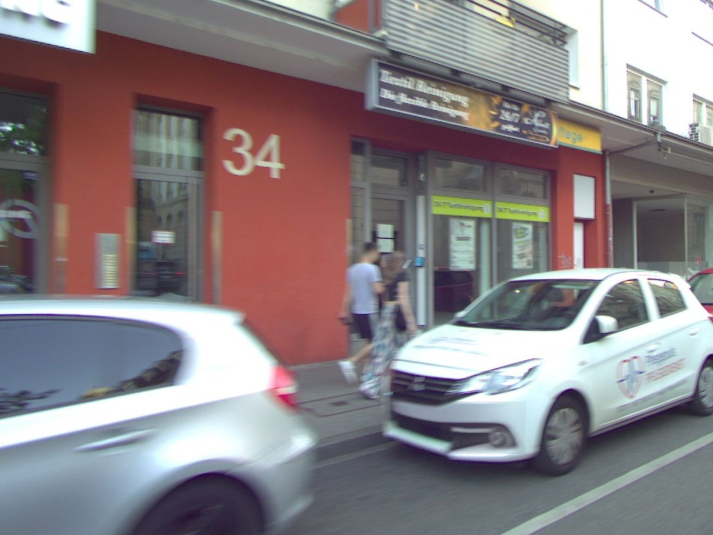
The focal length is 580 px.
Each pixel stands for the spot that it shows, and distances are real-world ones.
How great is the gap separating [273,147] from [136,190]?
1.76 m

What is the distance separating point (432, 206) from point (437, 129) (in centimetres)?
123

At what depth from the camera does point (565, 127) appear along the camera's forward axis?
32.7ft

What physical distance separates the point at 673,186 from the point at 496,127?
900 cm

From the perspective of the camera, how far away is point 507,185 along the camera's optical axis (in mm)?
12886

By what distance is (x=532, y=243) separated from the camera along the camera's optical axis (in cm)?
1234

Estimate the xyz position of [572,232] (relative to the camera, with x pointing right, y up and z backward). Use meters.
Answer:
(4.55, 0.71, -11.69)

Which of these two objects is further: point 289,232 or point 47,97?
point 289,232

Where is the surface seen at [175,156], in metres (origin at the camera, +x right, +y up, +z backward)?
(-2.29, 1.37, -7.62)

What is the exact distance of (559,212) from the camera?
11.5 m

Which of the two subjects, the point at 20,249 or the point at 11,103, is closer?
the point at 20,249

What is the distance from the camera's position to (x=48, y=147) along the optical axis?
6754 mm

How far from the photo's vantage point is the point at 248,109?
7.61m

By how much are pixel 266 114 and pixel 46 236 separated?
290 cm

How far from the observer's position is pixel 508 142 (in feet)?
34.5

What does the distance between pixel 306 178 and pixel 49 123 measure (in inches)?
119

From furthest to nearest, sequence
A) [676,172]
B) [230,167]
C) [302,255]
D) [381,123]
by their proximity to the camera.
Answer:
[676,172] → [381,123] → [302,255] → [230,167]

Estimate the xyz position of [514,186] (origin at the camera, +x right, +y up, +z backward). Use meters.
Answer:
(3.60, 1.77, -12.72)

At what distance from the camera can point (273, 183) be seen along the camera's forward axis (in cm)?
780

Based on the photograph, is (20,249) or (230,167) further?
(230,167)

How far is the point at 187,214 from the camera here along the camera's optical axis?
761cm

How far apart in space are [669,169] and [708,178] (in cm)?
244

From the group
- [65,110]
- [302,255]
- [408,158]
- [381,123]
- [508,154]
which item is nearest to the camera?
[65,110]
